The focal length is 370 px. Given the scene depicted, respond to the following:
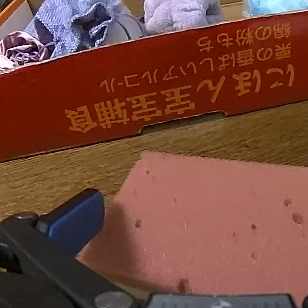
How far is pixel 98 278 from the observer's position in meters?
0.075

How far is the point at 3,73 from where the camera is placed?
21.6cm

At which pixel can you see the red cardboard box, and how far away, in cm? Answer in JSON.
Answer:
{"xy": [175, 94], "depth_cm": 23.3}

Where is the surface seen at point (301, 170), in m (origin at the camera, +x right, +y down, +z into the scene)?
(0.062, 0.008, 0.148)

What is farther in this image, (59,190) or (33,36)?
(33,36)

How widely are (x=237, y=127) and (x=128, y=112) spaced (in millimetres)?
73

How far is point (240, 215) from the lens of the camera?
13.9 cm

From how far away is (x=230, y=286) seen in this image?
11.9 cm

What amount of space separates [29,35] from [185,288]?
0.239 metres

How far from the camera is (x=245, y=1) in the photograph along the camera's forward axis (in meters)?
0.298

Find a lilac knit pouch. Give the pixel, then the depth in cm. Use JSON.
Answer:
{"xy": [76, 17], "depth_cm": 21.5}

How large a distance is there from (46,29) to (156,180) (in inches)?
6.06

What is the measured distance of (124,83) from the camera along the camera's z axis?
224 millimetres

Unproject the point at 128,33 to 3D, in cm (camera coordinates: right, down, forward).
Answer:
(-1.9, -8.2, 24.5)

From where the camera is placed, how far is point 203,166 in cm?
16.3

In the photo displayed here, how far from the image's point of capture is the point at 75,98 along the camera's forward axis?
0.230m

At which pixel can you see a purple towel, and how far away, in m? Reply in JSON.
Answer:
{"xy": [183, 8], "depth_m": 0.275}

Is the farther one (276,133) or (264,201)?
(276,133)

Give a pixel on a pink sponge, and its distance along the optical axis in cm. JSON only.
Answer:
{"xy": [225, 217], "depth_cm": 14.1}

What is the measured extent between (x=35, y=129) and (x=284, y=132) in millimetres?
166

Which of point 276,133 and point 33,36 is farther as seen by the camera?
point 33,36
